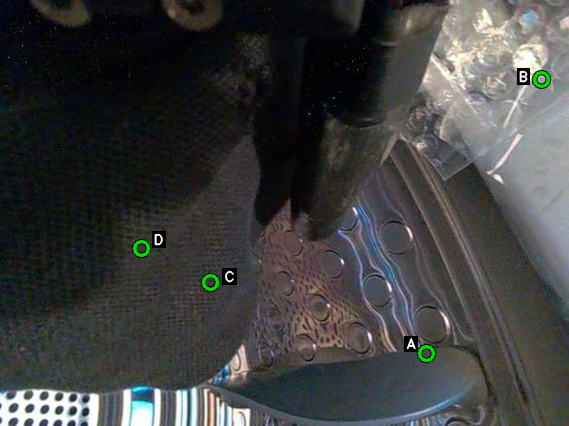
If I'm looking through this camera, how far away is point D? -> 0.056m.
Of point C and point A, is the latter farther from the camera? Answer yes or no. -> Yes.
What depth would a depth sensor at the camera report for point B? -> 0.107m.
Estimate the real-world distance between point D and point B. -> 0.121m.
